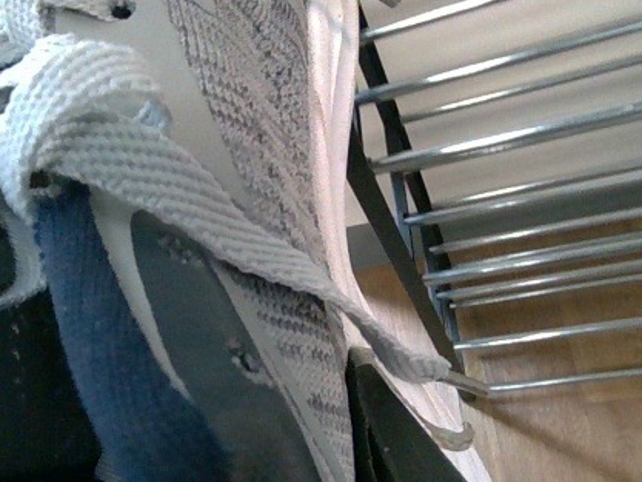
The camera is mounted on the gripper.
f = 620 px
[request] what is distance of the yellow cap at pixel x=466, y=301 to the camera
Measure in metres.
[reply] I'd need a view that shows the yellow cap, and this one doesn't.
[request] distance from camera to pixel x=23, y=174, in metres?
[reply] 0.058 m
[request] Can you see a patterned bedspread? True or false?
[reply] false
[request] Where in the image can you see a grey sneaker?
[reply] x=224, y=93
